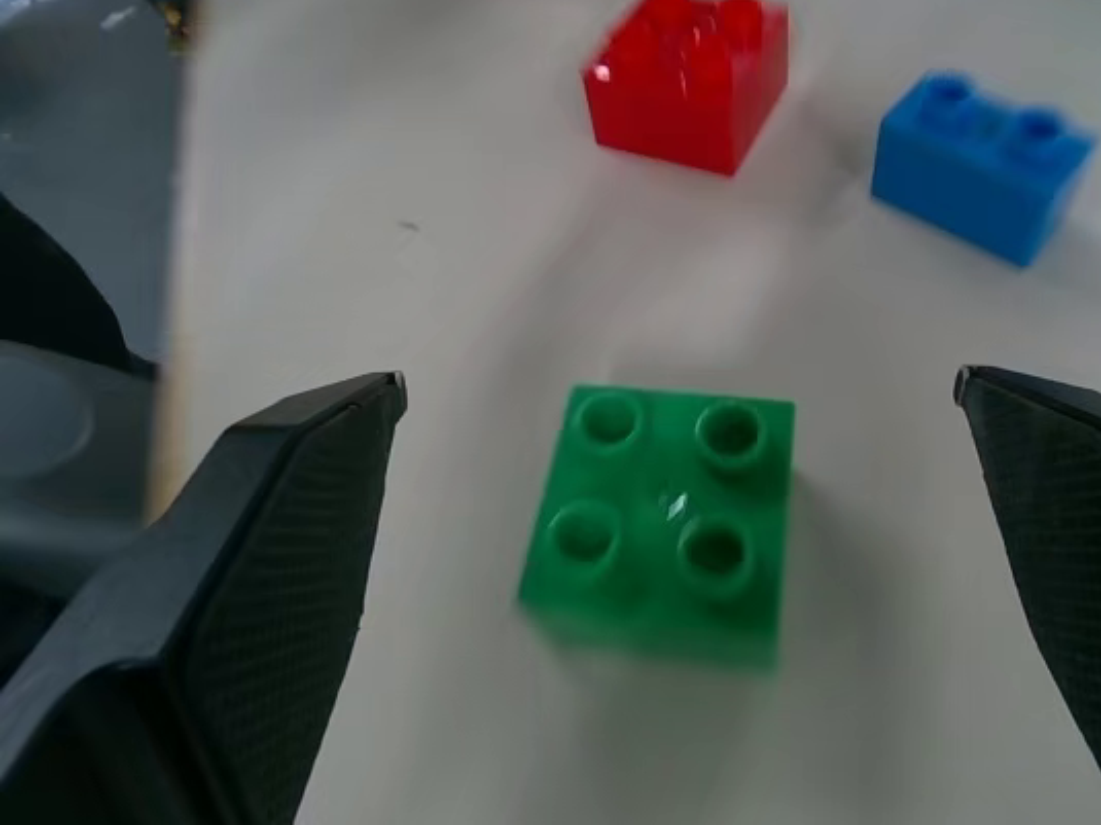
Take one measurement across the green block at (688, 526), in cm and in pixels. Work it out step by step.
Actual size: about 3.1 cm
Opposite edges: (537, 511), (787, 536)
Apparent size = sqrt((787 - 537)^2 + (536 - 511)^2) = 251 px
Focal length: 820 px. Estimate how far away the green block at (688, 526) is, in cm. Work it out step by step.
Distance = focal length * actual size / apparent size = 820 * 3.1 / 251 = 10.1 cm
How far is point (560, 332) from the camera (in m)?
0.145
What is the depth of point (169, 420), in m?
0.144
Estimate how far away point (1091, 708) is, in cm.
7.4
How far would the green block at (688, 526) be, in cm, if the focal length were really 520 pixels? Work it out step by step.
Distance = focal length * actual size / apparent size = 520 * 3.1 / 251 = 6.4 cm
